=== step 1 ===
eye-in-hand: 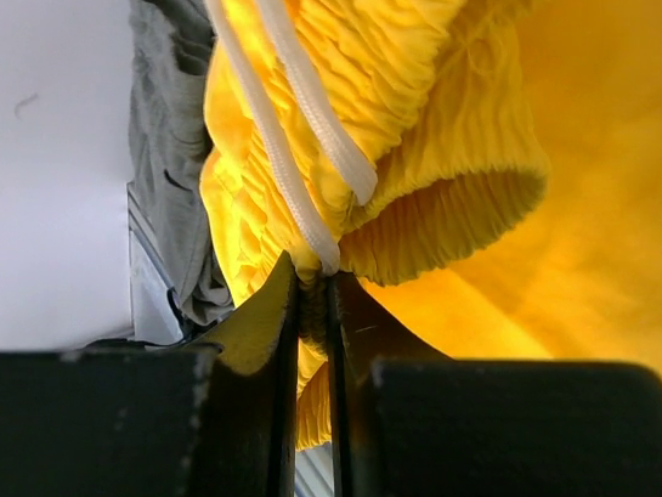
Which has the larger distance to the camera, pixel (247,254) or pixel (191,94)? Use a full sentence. Between pixel (191,94) and pixel (247,254), the one that lies farther from the camera is pixel (191,94).
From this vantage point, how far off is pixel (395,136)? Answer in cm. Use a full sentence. From the lens, pixel (395,136) is about 13.6 centimeters away.
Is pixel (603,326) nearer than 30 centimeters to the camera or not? yes
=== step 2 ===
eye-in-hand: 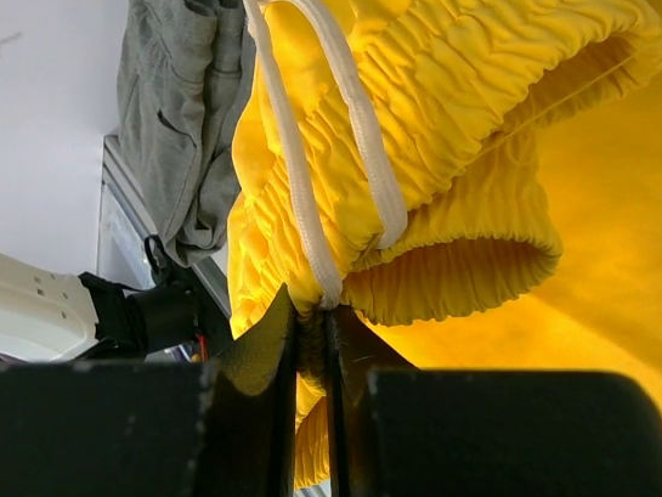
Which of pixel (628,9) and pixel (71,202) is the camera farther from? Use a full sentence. Of pixel (628,9) and pixel (71,202), the camera is farther from pixel (71,202).
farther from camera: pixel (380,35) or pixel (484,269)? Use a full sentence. In this photo, of pixel (380,35) and pixel (484,269), the more distant one is pixel (484,269).
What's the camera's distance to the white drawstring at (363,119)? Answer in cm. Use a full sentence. The camera is separated from the white drawstring at (363,119) by 12.7 centimeters.
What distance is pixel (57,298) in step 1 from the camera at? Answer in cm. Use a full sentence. The depth of pixel (57,298) in step 1 is 65.4 centimeters.
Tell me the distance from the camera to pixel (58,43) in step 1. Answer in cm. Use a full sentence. From the look of it, pixel (58,43) in step 1 is 49.1 centimeters from the camera.
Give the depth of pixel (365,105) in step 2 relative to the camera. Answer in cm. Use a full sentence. Along the camera's viewing axis, pixel (365,105) in step 2 is 12.7 centimeters out.
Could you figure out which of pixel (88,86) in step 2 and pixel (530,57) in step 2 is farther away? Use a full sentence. Comparing pixel (88,86) in step 2 with pixel (530,57) in step 2, the object at greater depth is pixel (88,86) in step 2.
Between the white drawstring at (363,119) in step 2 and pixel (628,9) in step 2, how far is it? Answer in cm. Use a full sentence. The direct distance between pixel (628,9) in step 2 and the white drawstring at (363,119) in step 2 works out to 7.2 centimeters.
